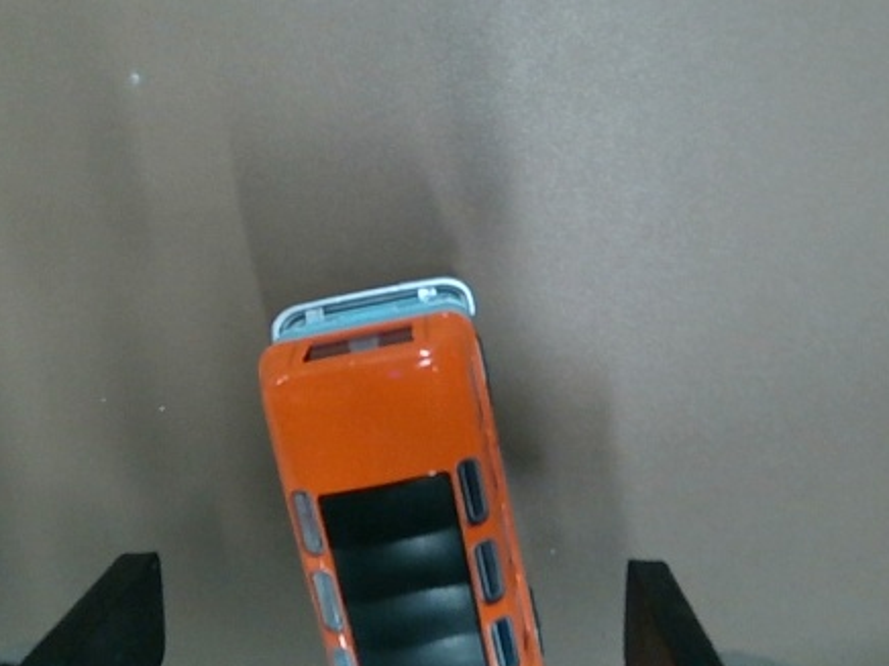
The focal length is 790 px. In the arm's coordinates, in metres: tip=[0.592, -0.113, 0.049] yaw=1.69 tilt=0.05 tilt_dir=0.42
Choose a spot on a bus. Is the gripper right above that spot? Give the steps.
Bus: pixel (398, 540)
Spot straight below the gripper: (401, 579)
Error right in the picture ≈ -0.001 m
Error up in the picture ≈ 0.010 m
Picture right, in the arm's axes = (cos(yaw), sin(yaw)) = (cos(1.69), sin(1.69)) = (-0.119, 0.993)
Picture up, in the arm's axes = (-sin(yaw), cos(yaw)) = (-0.993, -0.119)
Move = error right * picture right + error up * picture up = -0.001 * (-0.119, 0.993) + 0.010 * (-0.993, -0.119) = (-0.010, -0.002) m
New position = tip + move = (0.592, -0.113) + (-0.010, -0.002) = (0.582, -0.115) m
Length of the move = sqrt((-0.010)^2 + (-0.002)^2) = 0.010 m
Lined up (within 0.02 m)? 0.010 < 0.02, so yes
